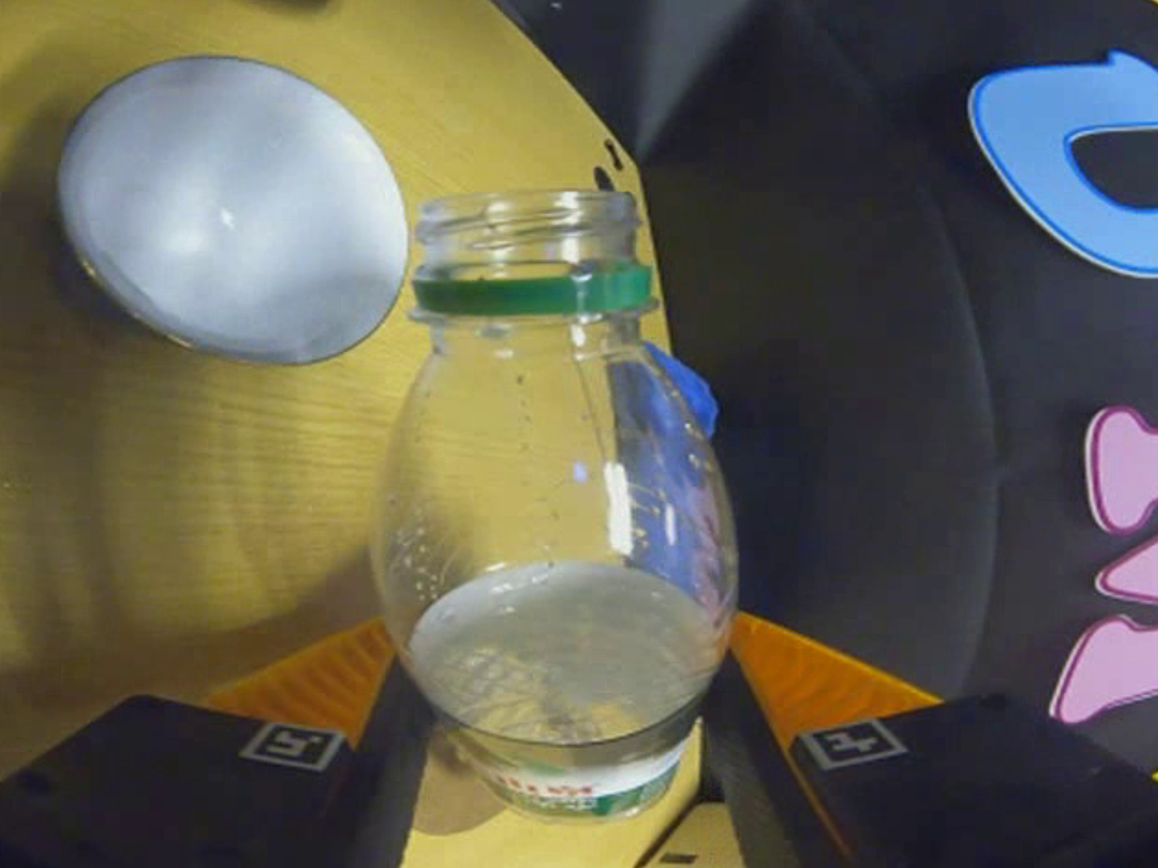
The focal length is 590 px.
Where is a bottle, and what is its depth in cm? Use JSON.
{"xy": [557, 518], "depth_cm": 8.6}
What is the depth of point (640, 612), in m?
0.091
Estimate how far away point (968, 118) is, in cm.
37.0
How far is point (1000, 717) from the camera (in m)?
0.063
